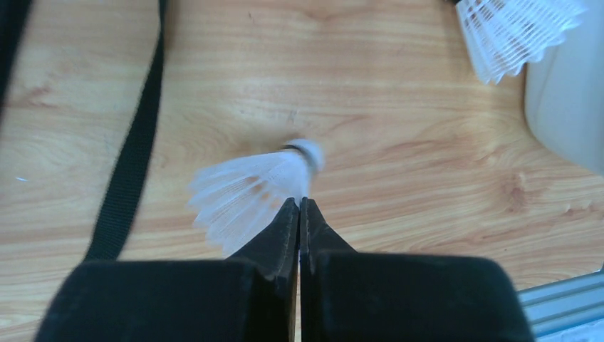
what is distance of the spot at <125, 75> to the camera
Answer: Approximately 0.163 m
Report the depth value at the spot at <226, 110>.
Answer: Approximately 0.183 m
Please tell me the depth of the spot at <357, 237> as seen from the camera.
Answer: Approximately 0.238 m
